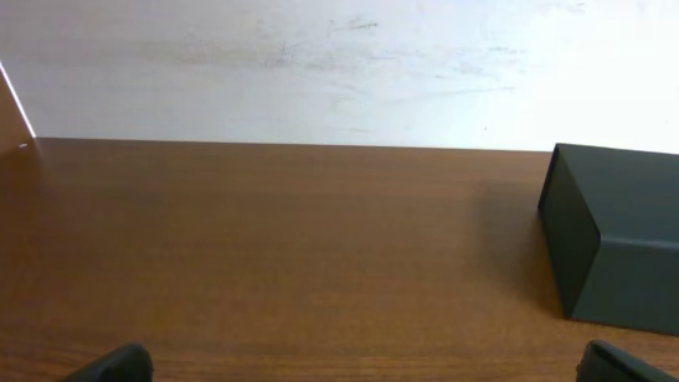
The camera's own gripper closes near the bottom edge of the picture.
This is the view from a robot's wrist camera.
The lateral offset of the box at (658,217) from the gripper fingertips is 21.0 cm to the right.
To be level with the box at (658,217), the gripper must still advance 20.0 cm.
